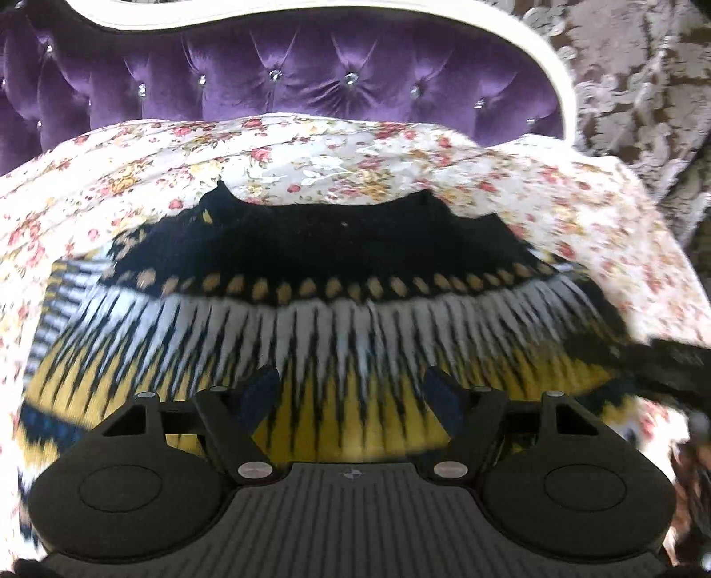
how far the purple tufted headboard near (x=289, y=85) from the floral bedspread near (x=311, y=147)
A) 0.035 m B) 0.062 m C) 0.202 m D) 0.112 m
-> D
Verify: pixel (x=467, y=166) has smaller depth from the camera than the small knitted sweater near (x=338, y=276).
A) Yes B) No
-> B
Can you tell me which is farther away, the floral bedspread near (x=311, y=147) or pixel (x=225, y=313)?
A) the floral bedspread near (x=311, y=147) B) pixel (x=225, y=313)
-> A
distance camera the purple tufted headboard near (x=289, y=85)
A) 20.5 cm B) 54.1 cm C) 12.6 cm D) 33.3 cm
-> D
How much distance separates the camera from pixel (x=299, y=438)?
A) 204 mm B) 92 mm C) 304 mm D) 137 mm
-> D
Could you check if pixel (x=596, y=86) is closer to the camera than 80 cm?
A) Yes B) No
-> A
